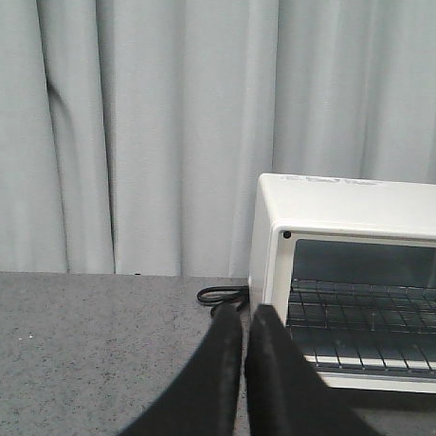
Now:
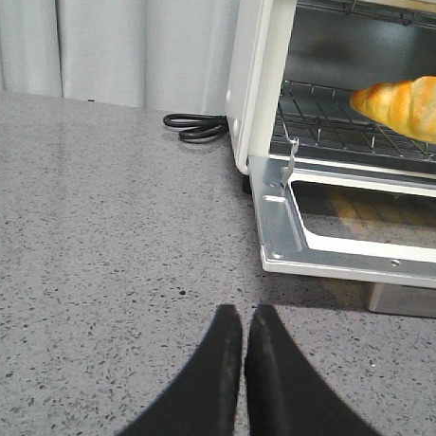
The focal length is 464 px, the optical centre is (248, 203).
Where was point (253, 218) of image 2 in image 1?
hidden
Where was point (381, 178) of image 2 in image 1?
[376, 375]
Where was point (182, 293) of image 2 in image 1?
out of view
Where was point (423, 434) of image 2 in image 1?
out of view
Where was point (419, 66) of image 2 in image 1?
hidden
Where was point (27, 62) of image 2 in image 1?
[87, 250]
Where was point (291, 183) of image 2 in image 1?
hidden
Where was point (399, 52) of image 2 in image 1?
hidden
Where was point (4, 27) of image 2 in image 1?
[69, 227]
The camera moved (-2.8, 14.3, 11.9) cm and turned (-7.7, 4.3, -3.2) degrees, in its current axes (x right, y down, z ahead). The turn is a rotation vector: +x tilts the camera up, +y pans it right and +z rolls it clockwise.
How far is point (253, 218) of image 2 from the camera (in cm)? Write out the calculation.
Same point in image 1: hidden, so can't triangulate
Depth by eye ≈ 39.5 cm
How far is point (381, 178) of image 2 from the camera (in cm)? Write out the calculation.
Same point in image 1: (376, 375)
Lens distortion: small
With the camera's turn undone = (376, 375) rotated by (7.7, -4.3, 3.2) degrees = (327, 310)
Shift in y = 310 - 178 = 132 px
Pixels from centre = 310 - 203 = 107 px
Depth = (focal length × move down - pixels from centre × move ahead) / shift = (464 × 14.3 - 107 × 11.9) / 132 = (6635.2 - 1273.3) / 132 = 5361.9 / 132 = 40.6 cm
